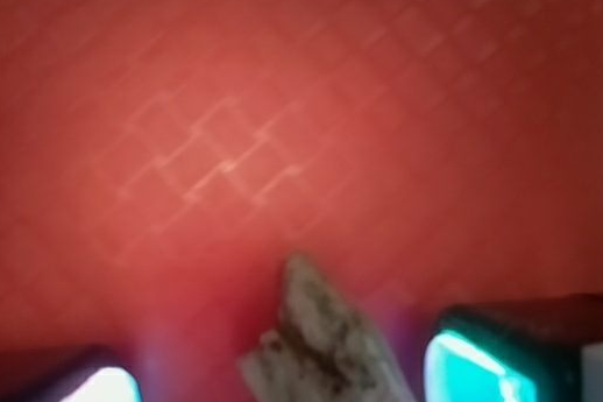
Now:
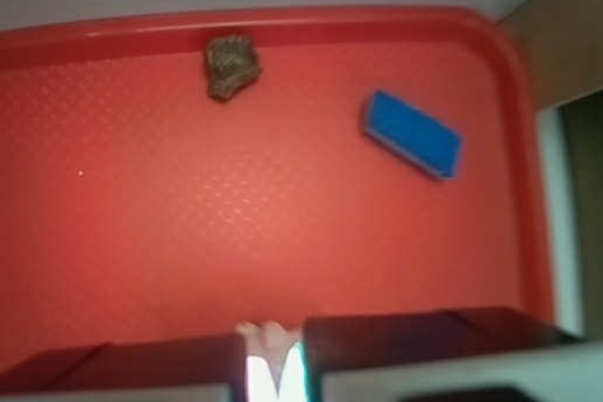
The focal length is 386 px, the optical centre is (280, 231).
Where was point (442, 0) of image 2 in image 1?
out of view
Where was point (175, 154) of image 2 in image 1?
out of view
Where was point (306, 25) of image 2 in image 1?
out of view
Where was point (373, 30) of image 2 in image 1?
out of view
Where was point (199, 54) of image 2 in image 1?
out of view
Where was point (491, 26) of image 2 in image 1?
out of view
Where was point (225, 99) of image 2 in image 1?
out of view
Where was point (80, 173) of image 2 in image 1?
out of view
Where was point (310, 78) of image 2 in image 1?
out of view
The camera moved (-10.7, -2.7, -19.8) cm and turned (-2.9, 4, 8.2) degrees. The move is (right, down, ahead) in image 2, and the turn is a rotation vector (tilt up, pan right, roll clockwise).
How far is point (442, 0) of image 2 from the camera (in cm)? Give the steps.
Match in image 1: out of view, so can't triangulate
Depth by eye ≈ 25.4 cm
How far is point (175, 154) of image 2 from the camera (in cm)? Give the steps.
Match in image 1: out of view, so can't triangulate
Depth by eye ≈ 24.8 cm
